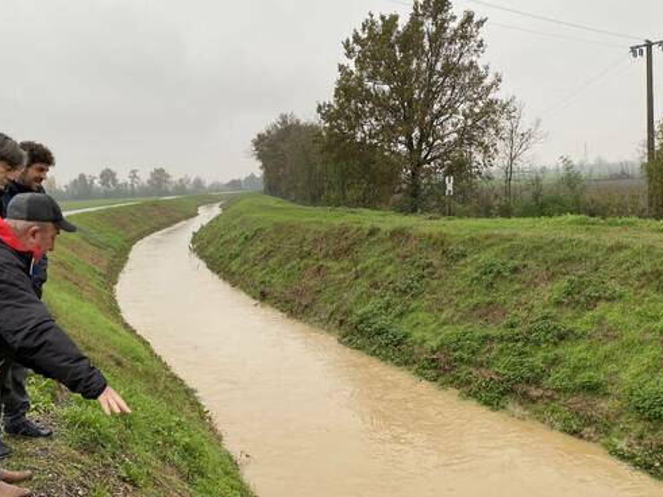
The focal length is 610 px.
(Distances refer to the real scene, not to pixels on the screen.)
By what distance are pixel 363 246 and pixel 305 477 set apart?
11.9m

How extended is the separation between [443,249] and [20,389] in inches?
504

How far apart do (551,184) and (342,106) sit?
1091 centimetres

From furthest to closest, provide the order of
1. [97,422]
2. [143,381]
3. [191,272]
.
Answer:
[191,272] → [143,381] → [97,422]

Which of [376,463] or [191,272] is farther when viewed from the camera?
[191,272]

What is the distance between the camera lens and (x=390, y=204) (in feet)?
109

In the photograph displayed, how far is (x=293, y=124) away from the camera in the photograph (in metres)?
62.3

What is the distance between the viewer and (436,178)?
30.7m

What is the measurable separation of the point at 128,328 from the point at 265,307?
5.38 metres

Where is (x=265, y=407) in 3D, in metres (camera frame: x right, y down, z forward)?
(-1.23, 2.94, 11.33)

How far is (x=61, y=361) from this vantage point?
2845mm

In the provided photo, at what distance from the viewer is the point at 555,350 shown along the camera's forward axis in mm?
11315

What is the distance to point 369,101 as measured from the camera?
99.1ft

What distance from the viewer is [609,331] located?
35.9ft

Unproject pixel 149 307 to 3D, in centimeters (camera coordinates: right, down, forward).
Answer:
(-600, 193, 2018)

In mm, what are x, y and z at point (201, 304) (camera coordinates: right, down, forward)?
(-4413, 1909, 20848)

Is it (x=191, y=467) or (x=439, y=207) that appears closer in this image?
(x=191, y=467)

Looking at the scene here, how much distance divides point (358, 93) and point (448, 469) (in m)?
23.9

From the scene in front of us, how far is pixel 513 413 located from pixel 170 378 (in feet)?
21.0

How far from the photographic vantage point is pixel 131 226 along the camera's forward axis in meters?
49.8

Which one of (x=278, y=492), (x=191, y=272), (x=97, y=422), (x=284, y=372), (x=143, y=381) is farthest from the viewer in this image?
(x=191, y=272)

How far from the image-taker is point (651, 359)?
32.3 feet
